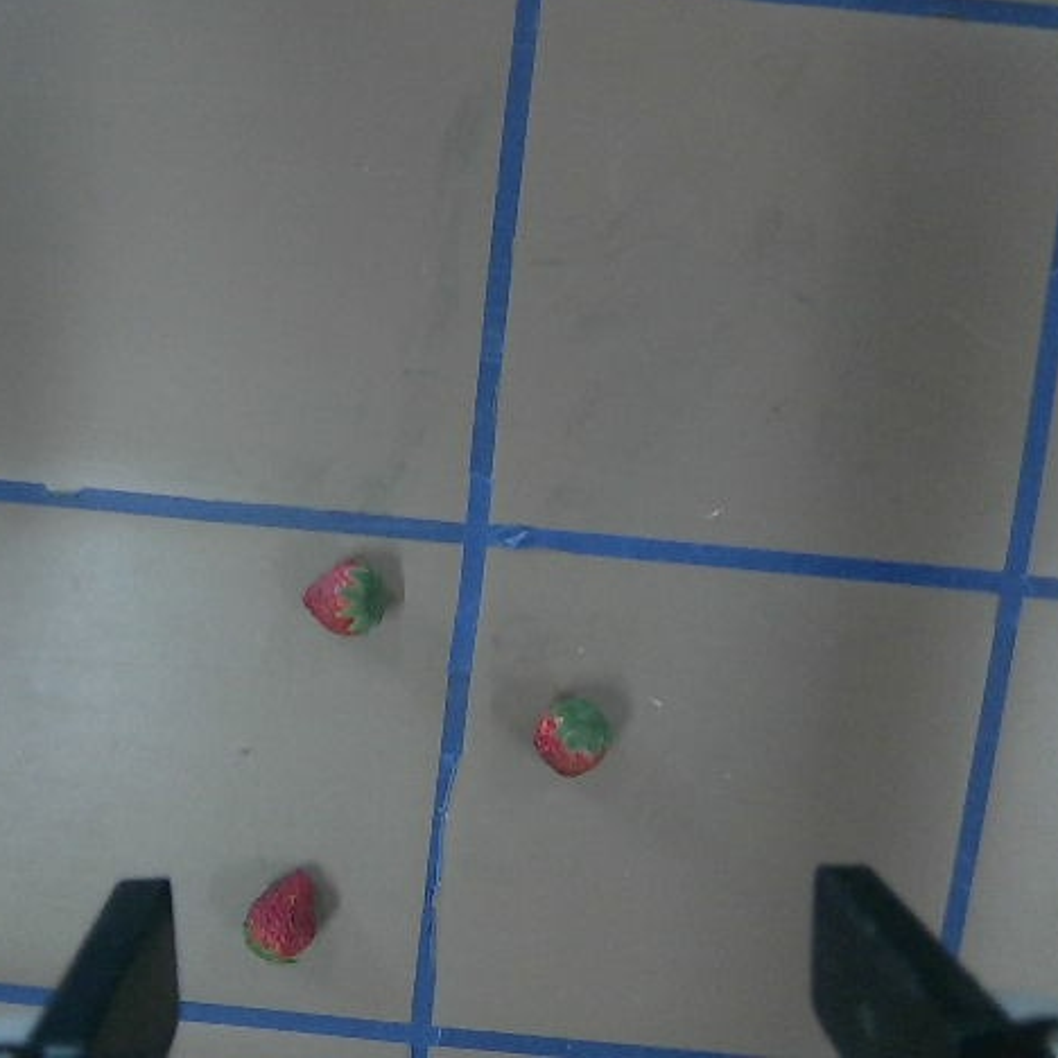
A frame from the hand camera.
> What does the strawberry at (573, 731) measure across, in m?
0.030 metres
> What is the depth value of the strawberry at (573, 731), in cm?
44.0 centimetres
